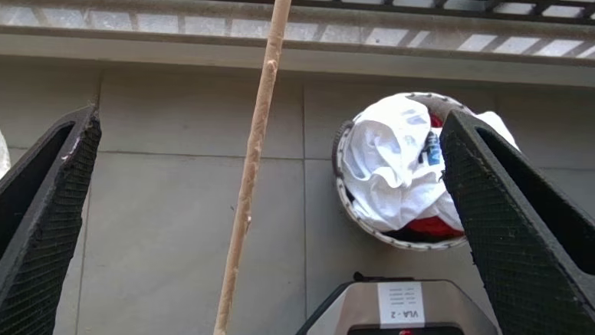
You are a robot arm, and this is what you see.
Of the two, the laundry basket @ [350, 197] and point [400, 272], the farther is point [400, 272].
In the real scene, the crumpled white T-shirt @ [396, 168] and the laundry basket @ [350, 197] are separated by 0.123 m, point to point.
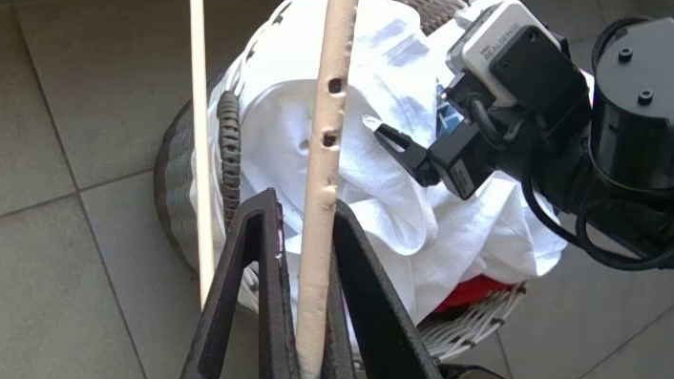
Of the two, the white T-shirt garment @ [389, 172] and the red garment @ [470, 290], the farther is the red garment.
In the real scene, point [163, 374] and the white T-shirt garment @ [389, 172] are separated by 0.432 m, point to point.
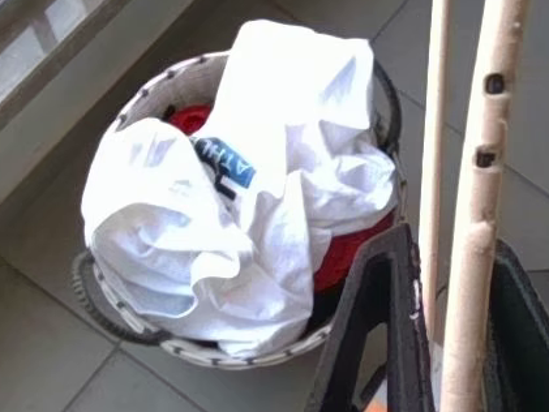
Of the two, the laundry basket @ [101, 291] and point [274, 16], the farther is point [274, 16].
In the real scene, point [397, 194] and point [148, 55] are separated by 0.541 m, point to point.
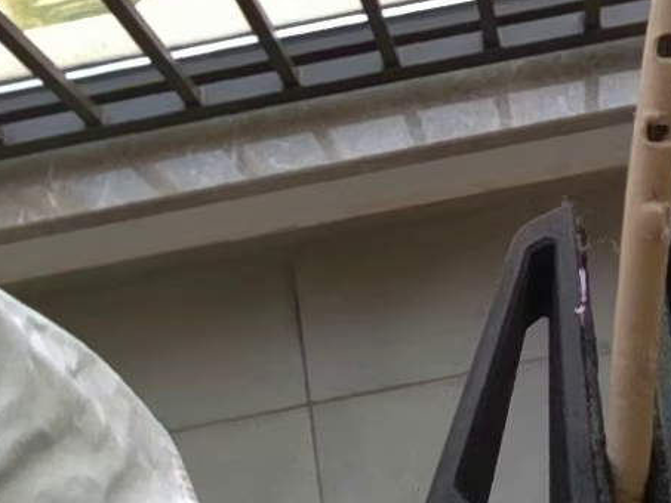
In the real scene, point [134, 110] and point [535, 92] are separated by 0.491 m, point to point.
